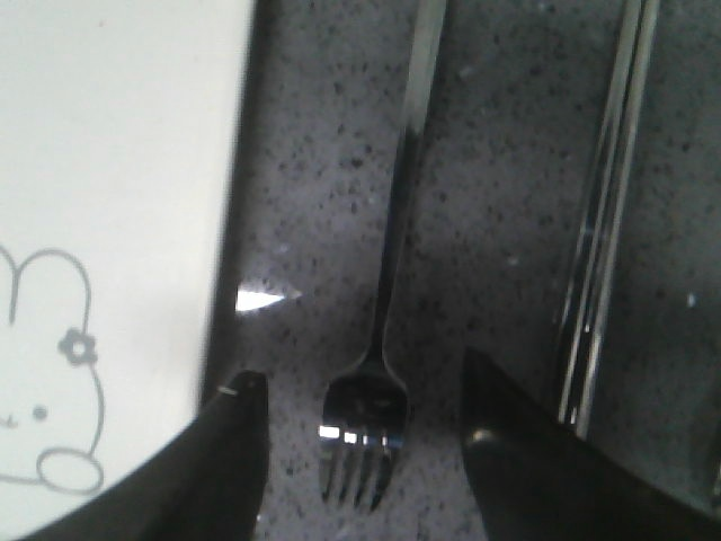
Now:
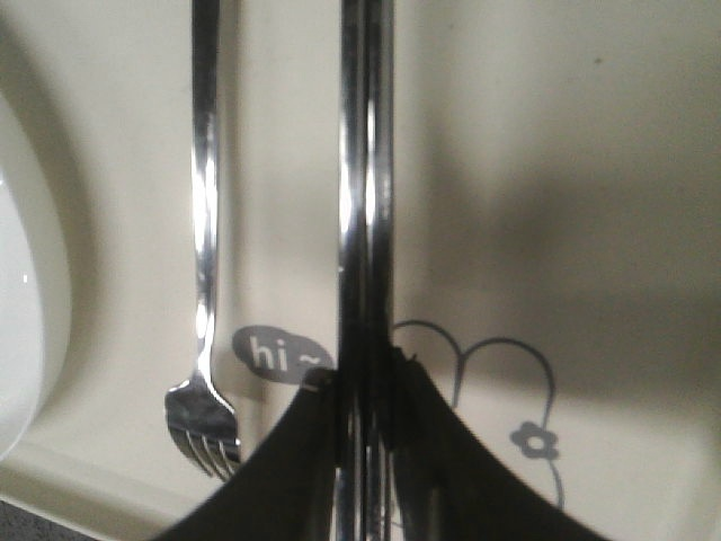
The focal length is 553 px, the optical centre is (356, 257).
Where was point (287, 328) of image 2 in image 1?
out of view
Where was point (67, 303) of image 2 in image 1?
out of view
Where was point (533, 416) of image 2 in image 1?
[77, 319]
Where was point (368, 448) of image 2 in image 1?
out of view
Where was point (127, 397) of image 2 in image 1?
out of view
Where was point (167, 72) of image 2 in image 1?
out of view
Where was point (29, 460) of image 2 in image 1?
out of view
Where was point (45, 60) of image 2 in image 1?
out of view
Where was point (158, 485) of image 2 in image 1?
out of view
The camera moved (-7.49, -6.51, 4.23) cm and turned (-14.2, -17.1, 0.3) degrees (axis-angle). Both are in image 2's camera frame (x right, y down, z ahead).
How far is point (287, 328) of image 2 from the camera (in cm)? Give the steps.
Match in image 1: out of view, so can't triangulate
Depth ≈ 15.6 cm
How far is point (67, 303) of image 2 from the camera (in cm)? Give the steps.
Match in image 1: out of view, so can't triangulate
Depth ≈ 16.7 cm
